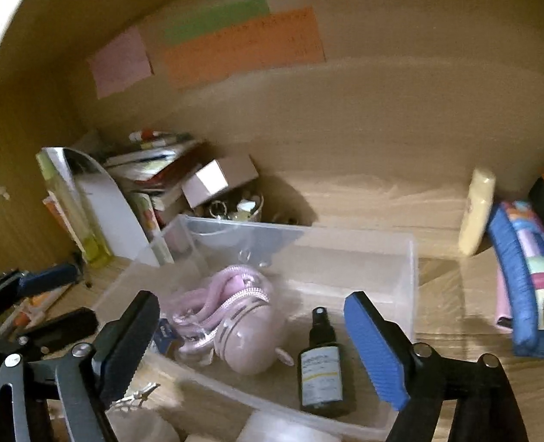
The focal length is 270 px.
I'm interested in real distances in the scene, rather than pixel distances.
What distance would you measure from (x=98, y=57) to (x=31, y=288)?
391mm

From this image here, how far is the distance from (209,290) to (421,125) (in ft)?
0.959

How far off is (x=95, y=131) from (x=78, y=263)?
0.258 meters

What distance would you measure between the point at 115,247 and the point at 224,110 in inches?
11.09

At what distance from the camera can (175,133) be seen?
1.208 ft

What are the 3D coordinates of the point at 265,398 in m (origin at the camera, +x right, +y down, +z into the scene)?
(-0.003, 0.148, 0.188)

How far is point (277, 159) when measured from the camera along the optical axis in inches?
13.40

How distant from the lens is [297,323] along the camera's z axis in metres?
0.247

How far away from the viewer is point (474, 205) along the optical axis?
0.225m

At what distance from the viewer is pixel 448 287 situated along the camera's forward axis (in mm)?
234

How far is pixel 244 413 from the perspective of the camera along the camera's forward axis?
0.177 meters

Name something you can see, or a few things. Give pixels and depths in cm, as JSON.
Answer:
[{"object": "pink pouch", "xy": [249, 348], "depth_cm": 18.2}, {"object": "dark spray bottle", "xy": [321, 365], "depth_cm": 16.4}, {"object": "wooden worktop", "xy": [470, 320], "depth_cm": 19.4}]

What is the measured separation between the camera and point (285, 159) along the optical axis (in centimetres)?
33.7

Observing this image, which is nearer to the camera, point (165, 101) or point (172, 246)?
point (172, 246)

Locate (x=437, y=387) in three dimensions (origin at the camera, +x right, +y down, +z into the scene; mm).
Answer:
(48, 46, 54)

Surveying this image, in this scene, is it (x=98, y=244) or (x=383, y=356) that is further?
(x=98, y=244)

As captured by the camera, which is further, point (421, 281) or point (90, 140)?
point (90, 140)

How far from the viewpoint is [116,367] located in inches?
2.52
